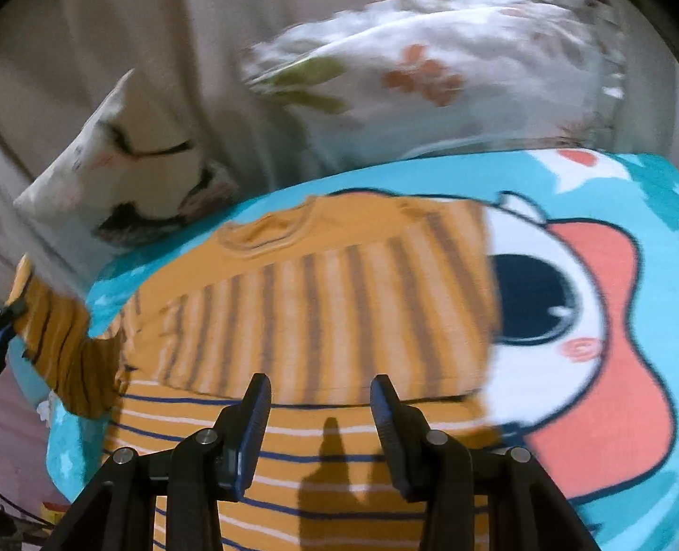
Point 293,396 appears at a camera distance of 0.201 metres.
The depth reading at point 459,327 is 0.184 metres.
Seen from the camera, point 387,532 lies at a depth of 0.121 metres.
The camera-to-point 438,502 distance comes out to 0.047 metres.
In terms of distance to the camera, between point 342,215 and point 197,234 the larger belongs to point 197,234.
